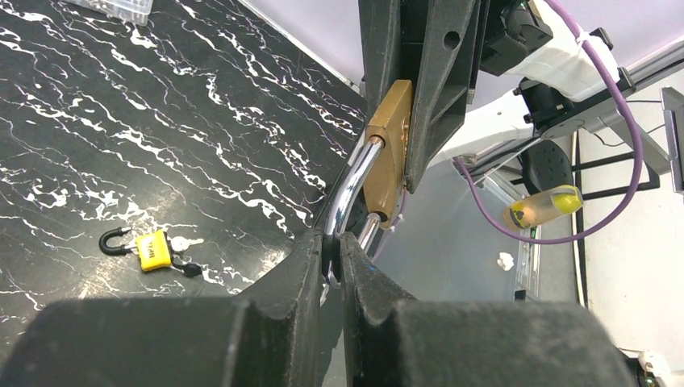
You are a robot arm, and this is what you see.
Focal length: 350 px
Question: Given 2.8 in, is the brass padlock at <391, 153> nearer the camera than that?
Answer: no

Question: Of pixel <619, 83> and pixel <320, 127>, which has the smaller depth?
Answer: pixel <619, 83>

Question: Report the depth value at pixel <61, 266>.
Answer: approx. 16.5 in

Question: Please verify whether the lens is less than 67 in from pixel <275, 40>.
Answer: yes

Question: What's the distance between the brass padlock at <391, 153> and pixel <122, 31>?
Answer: approx. 24.1 in

